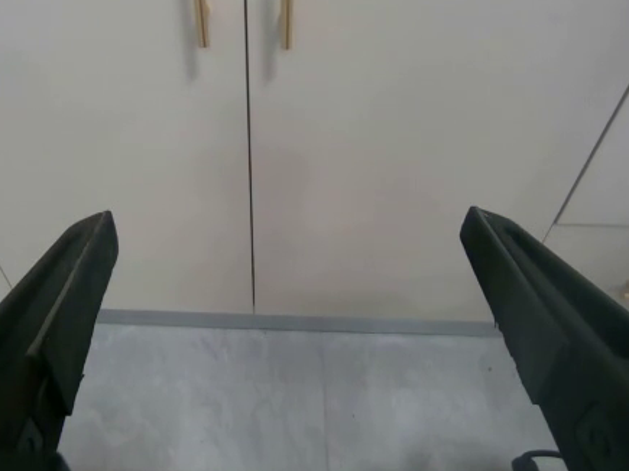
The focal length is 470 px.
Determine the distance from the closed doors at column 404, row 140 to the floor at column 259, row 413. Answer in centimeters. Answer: 48.8 centimetres
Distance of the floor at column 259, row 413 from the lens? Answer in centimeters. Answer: 76.2 centimetres
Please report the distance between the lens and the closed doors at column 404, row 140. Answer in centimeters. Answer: 56.8 centimetres
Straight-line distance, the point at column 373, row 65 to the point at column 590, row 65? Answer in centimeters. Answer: 22.3 centimetres
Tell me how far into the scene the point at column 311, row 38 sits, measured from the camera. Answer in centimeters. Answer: 48.0 centimetres
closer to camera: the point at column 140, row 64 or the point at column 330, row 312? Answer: the point at column 140, row 64
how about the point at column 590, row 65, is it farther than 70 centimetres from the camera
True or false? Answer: false
